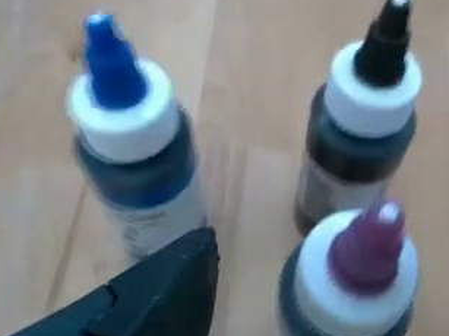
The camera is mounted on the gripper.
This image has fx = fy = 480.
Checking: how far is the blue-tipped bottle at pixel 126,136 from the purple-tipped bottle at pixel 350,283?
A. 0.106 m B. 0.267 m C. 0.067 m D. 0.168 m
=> C
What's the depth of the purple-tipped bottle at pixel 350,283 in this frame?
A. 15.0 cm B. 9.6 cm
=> B
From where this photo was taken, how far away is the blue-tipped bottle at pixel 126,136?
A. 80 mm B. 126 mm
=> B
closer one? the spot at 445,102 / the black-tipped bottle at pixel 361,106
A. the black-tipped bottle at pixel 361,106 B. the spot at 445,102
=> A
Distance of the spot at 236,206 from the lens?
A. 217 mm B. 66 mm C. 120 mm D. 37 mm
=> A
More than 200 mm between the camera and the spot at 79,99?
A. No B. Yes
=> A
